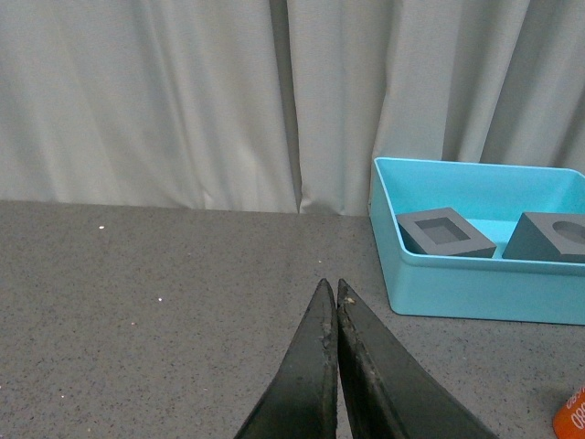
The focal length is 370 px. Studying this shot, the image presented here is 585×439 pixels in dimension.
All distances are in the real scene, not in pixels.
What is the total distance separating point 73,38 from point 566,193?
0.766 m

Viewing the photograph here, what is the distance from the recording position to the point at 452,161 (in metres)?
0.591

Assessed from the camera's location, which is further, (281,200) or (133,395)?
(281,200)

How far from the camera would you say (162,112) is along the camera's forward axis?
1.786 ft

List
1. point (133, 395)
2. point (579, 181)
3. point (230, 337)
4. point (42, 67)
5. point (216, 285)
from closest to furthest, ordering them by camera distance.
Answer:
point (133, 395)
point (230, 337)
point (216, 285)
point (42, 67)
point (579, 181)

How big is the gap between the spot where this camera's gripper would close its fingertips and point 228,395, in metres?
0.297

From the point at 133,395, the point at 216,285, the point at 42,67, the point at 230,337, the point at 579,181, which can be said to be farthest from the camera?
the point at 579,181

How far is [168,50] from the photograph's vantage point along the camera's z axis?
496 millimetres

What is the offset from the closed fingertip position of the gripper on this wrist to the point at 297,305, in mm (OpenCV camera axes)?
(-3, 81, 350)

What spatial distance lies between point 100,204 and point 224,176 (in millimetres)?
228

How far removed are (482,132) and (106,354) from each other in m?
0.577

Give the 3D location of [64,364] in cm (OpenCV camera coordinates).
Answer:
(-23.4, 14.3, 37.1)

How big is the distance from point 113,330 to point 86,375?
57 millimetres

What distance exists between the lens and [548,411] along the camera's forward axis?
350 millimetres

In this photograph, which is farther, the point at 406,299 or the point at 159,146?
the point at 159,146

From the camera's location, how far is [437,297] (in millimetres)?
416

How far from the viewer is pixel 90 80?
19.99 inches

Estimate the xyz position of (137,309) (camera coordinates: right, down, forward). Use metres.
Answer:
(-0.185, 0.101, 0.436)

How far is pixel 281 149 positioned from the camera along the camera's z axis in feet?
1.836

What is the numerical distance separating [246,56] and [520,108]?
0.410 meters

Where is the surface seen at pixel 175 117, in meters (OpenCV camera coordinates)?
(-0.178, -0.164, 0.554)

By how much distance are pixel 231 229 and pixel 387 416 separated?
53.7 centimetres

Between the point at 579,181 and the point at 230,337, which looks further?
the point at 579,181

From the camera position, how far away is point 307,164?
0.552m

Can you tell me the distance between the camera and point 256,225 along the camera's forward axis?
1.954 ft

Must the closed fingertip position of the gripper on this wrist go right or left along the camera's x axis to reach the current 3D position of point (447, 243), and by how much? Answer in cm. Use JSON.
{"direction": "right", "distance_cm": 17.1}

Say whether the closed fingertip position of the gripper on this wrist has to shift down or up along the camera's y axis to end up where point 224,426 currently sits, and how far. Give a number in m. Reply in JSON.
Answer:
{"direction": "down", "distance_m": 0.163}
